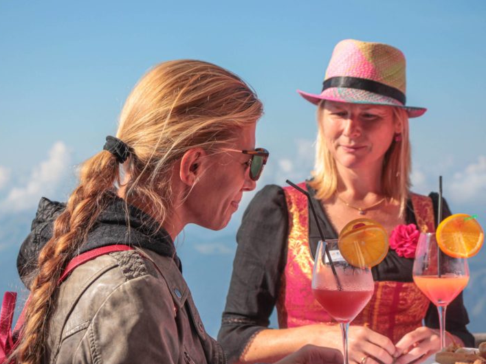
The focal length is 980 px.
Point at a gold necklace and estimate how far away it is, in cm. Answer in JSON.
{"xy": [361, 209], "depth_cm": 217.2}
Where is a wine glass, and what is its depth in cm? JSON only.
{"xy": [438, 277], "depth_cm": 166.5}
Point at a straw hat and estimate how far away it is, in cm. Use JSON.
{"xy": [366, 76], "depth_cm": 212.7}
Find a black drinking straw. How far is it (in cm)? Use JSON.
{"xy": [319, 229], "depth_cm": 154.9}
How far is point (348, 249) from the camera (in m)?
1.500
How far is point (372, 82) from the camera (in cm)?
211.6
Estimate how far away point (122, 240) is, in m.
1.294
